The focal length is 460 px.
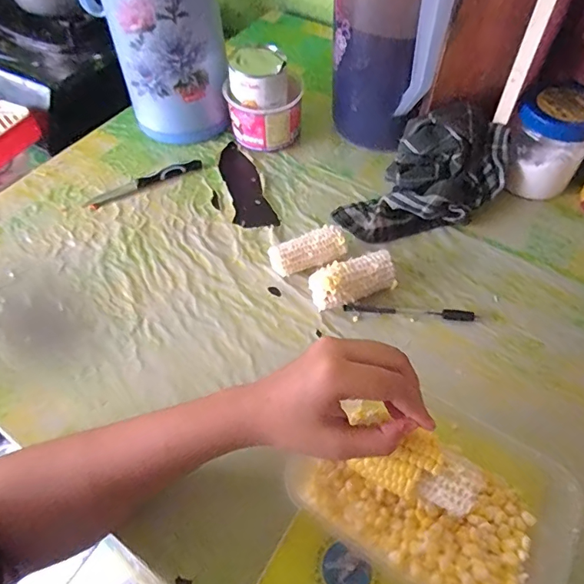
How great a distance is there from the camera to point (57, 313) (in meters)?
0.485

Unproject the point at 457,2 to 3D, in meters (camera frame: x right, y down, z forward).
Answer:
(0.164, -0.286, 0.443)

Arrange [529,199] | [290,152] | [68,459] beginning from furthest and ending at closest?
1. [290,152]
2. [529,199]
3. [68,459]

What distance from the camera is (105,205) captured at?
57.2cm

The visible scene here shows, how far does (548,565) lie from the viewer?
28.4 centimetres

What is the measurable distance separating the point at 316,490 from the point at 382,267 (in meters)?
0.223

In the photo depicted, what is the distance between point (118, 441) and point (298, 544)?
152 millimetres

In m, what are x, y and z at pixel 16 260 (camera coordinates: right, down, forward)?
(-0.314, -0.037, 0.528)

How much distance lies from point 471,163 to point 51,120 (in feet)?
1.983

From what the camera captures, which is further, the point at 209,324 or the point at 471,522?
the point at 209,324

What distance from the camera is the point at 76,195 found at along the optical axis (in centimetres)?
58.6

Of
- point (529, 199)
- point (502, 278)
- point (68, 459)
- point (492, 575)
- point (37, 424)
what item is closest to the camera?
point (492, 575)

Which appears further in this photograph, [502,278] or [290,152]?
[290,152]

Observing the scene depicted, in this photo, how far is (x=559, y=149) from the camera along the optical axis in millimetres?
518

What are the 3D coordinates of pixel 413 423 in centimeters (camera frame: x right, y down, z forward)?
(7.6, 8.2, 28.7)

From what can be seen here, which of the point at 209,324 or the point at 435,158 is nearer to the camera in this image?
the point at 209,324

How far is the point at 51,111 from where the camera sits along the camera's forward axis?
685 mm

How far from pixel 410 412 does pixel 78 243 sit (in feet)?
1.400

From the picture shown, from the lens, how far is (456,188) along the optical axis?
526 millimetres

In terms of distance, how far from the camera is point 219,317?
47.1 cm

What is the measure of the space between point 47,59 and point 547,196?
749 mm

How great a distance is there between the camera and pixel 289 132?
23.96 inches

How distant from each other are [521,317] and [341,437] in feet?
0.903
